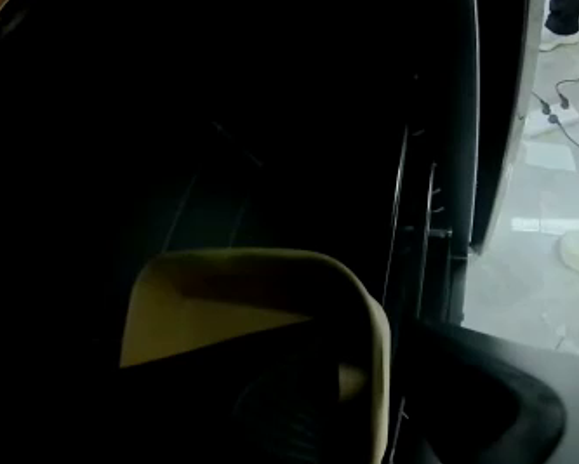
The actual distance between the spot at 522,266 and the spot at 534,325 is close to 19.2 cm.
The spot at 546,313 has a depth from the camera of 53.8 cm.
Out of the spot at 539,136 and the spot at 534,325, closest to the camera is the spot at 534,325.
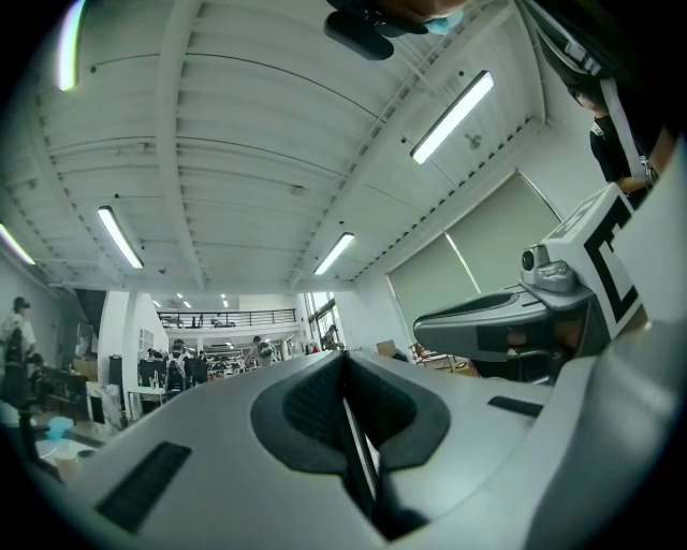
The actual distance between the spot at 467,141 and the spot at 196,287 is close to 552.1 cm.
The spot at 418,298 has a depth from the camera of 344.2 cm.
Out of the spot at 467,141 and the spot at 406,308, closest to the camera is the spot at 467,141.
